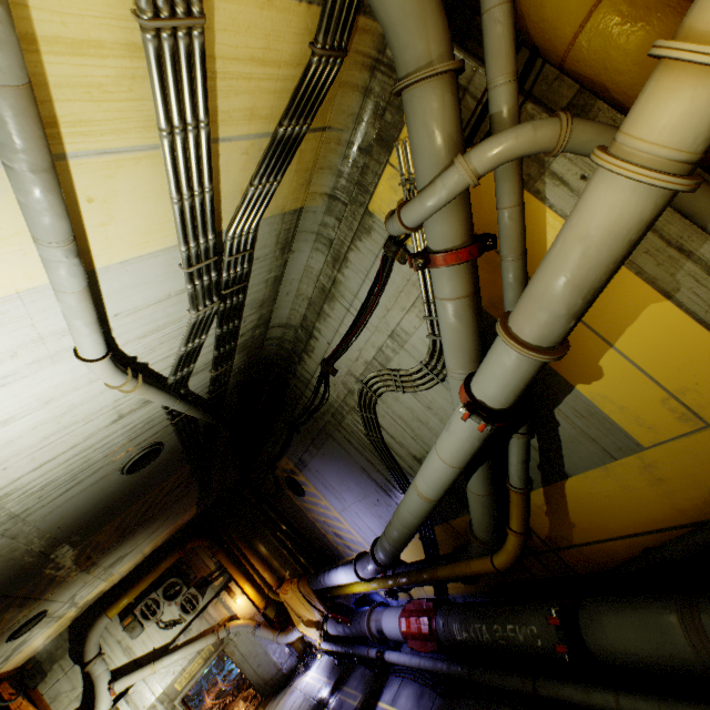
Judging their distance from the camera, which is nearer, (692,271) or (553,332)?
(553,332)

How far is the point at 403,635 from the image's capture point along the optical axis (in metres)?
8.23

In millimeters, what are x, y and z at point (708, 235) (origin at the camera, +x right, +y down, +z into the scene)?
(2937, -991, 2951)

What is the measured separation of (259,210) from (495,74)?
8.67 feet

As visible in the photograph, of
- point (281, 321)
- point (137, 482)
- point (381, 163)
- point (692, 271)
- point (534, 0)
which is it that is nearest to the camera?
point (534, 0)

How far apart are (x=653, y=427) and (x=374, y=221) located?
4127 millimetres

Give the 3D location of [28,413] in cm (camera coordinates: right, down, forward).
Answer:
(-356, 63, 387)

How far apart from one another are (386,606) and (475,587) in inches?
126

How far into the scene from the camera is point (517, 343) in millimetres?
3072

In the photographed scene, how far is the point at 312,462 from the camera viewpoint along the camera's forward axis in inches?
384

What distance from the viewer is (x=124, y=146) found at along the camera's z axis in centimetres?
266

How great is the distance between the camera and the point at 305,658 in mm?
13711

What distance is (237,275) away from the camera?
4.78 m

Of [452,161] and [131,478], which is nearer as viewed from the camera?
[452,161]

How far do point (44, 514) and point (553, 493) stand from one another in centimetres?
794

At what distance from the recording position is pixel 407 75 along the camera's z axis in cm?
307

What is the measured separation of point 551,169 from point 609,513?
4.44 meters

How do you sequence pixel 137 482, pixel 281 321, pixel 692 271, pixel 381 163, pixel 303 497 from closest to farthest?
pixel 692 271 < pixel 381 163 < pixel 281 321 < pixel 137 482 < pixel 303 497

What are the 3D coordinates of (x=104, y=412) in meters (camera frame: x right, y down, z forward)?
(-3.47, 0.79, 4.93)

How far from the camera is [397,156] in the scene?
163 inches

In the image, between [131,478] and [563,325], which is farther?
[131,478]

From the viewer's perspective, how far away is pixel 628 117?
2.16 meters

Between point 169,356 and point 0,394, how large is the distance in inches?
74.5
